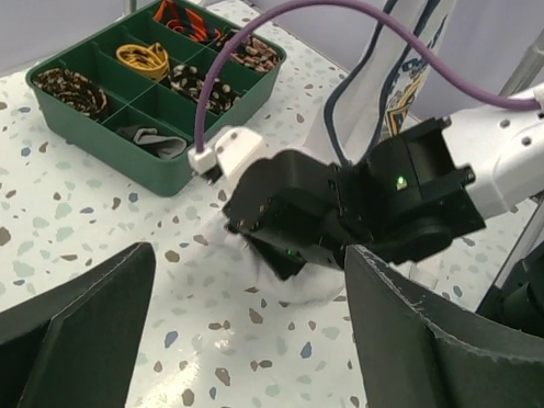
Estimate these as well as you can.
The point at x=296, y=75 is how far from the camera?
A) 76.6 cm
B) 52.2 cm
A
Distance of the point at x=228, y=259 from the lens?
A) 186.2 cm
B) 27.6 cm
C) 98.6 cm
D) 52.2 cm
D
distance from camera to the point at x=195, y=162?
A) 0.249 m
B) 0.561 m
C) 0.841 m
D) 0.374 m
D
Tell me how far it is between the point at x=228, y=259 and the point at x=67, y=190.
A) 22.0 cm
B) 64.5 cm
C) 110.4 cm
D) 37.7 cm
A
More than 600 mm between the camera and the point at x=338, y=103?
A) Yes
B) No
B
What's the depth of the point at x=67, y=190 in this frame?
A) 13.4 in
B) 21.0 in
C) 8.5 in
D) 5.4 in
B
